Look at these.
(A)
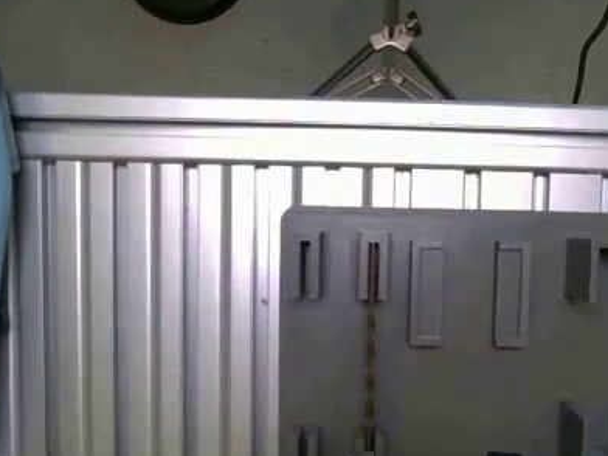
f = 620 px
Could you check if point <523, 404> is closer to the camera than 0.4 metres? Yep.
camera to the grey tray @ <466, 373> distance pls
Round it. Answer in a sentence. The z-distance from the camera to the grey tray @ <466, 373> is 0.33 metres.
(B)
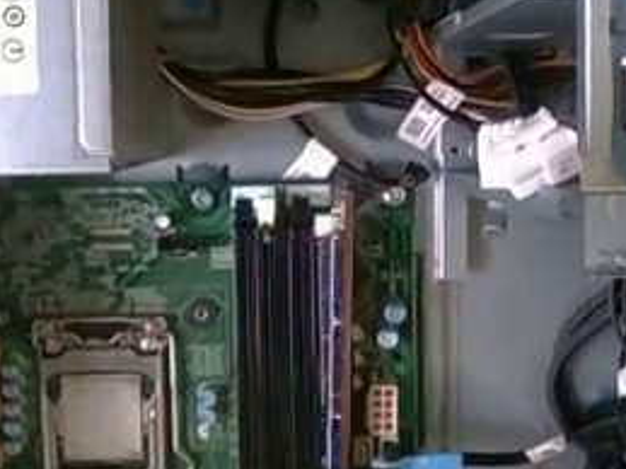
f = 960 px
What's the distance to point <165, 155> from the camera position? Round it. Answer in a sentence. Looking through the camera, point <165, 155> is about 0.36 metres away.
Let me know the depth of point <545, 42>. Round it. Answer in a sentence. The camera's distance to point <545, 42> comes out to 0.32 metres.
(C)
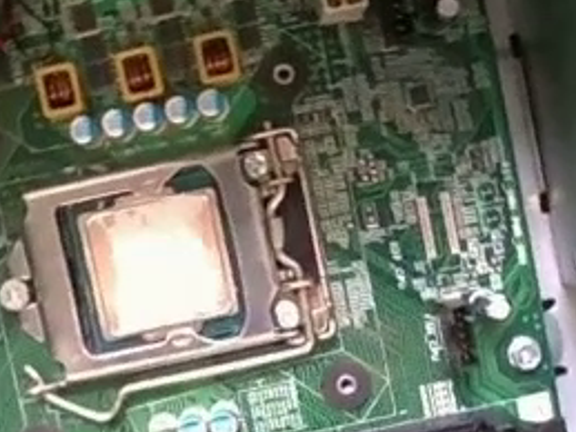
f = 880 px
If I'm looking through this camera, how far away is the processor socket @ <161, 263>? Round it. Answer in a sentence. The camera is separated from the processor socket @ <161, 263> by 0.20 metres.
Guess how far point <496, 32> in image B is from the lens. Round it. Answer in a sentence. The camera's distance to point <496, 32> in image B comes out to 0.29 metres.
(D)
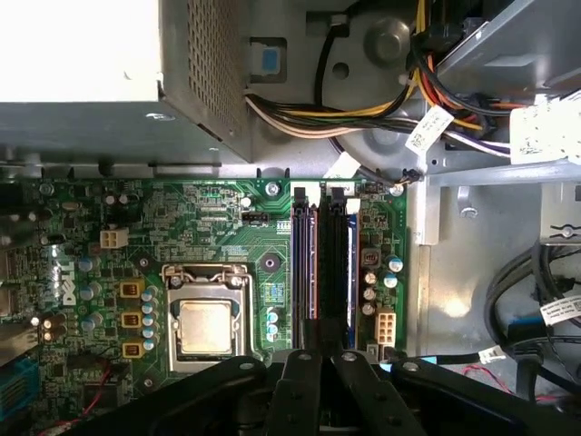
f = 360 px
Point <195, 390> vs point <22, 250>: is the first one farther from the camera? Nope.
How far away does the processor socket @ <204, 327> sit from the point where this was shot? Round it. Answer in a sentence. Measured from the camera, the processor socket @ <204, 327> is 0.21 metres away.
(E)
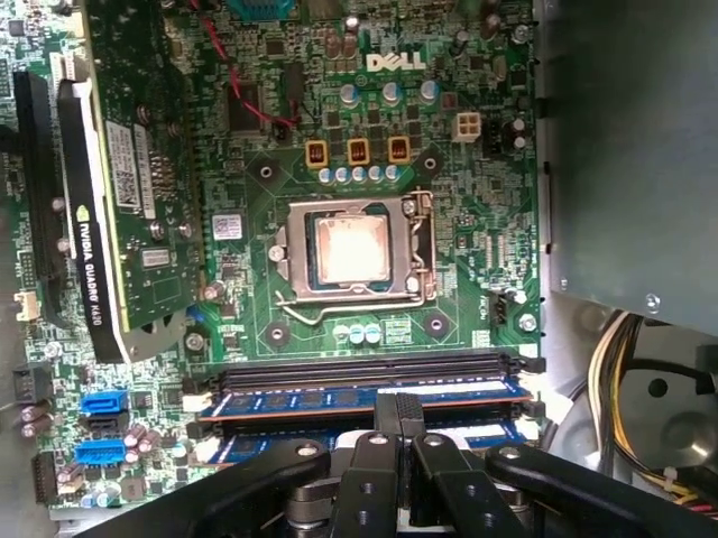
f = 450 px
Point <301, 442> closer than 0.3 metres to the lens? Yep.
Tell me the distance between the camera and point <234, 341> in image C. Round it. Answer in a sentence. From the look of it, point <234, 341> in image C is 0.20 metres from the camera.
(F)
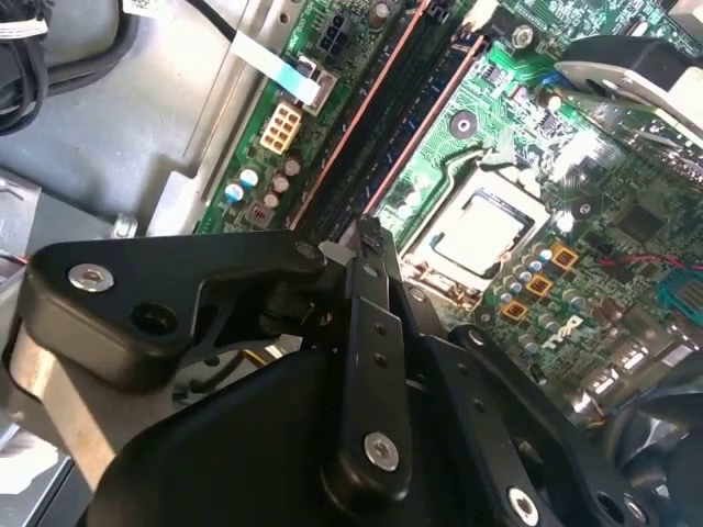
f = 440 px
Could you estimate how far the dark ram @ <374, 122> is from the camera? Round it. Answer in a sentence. The z-distance from the camera to the dark ram @ <374, 122> is 0.18 metres.
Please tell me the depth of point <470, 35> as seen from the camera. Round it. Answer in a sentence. The depth of point <470, 35> is 0.15 metres.
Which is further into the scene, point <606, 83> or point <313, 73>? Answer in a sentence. Between point <313, 73> and point <606, 83>, the one that lies farther from the camera is point <313, 73>.
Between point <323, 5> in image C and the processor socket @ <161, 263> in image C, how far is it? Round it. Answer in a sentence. The estimated distance from point <323, 5> in image C to the processor socket @ <161, 263> in image C is 0.07 metres.
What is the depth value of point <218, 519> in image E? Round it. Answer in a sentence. From the look of it, point <218, 519> in image E is 0.08 metres from the camera.
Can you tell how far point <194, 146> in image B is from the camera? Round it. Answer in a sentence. The depth at point <194, 146> in image B is 0.36 metres.
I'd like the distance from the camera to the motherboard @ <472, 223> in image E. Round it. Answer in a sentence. From the lens, the motherboard @ <472, 223> in image E is about 0.21 metres away.
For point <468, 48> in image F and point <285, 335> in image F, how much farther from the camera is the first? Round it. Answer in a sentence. The depth gap between point <285, 335> in image F and the farther point <468, 48> in image F is 0.03 metres.
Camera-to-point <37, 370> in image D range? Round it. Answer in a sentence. Point <37, 370> in image D is at a depth of 0.22 metres.
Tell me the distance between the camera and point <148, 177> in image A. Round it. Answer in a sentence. The distance between the lens and point <148, 177> in image A is 0.36 metres.
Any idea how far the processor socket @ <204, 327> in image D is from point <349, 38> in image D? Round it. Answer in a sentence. A string stretched from the processor socket @ <204, 327> in image D to point <349, 38> in image D would measure 0.19 metres.
